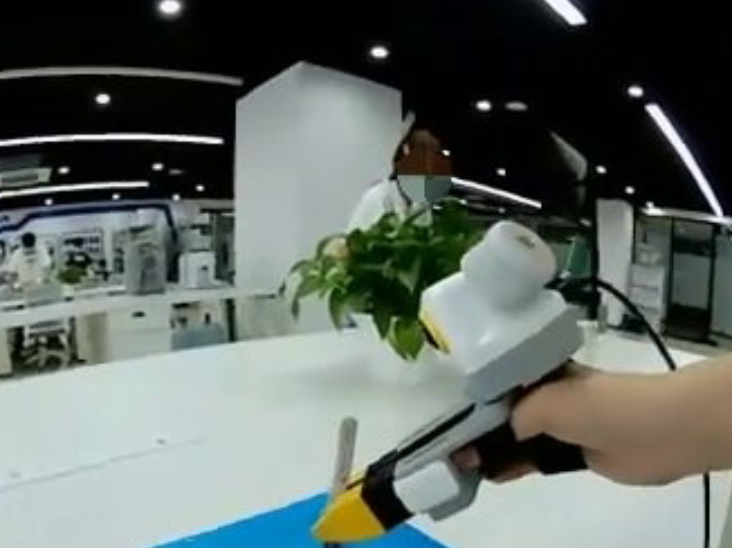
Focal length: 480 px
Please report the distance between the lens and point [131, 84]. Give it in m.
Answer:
3.74 m
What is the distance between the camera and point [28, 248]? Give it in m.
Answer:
4.35 m
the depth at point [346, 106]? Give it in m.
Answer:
3.49 m
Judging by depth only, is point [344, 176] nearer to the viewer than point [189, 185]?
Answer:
yep
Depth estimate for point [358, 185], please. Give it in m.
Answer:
3.51 m
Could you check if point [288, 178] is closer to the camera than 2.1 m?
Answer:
nope
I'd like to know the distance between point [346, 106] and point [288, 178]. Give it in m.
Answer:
0.75 m
